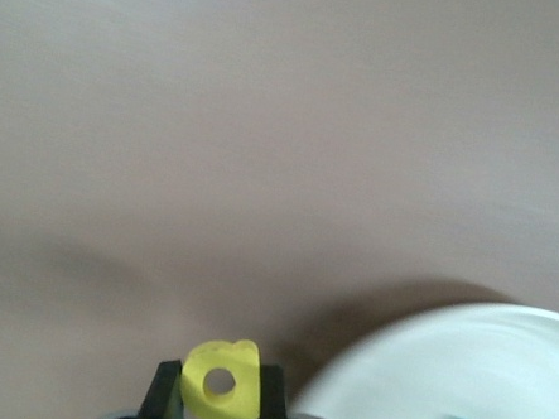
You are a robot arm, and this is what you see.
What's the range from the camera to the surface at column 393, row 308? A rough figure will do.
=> Roughly 0.23 m from the viewpoint.
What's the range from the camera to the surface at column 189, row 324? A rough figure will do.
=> Roughly 0.22 m from the viewpoint.
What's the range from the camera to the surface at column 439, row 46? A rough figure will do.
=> Roughly 0.22 m from the viewpoint.
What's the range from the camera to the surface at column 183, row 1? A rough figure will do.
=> Roughly 0.20 m from the viewpoint.
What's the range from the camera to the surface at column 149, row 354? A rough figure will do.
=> Roughly 0.22 m from the viewpoint.
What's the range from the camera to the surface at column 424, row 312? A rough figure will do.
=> Roughly 0.24 m from the viewpoint.
